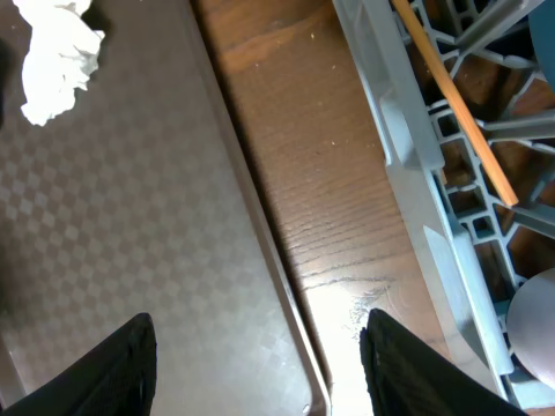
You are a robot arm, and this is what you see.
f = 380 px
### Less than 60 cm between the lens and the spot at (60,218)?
Yes.

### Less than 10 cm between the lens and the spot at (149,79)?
No.

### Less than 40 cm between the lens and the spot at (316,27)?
Yes.

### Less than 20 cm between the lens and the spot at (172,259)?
No.

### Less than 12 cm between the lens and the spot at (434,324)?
No.

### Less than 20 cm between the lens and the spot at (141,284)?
No.

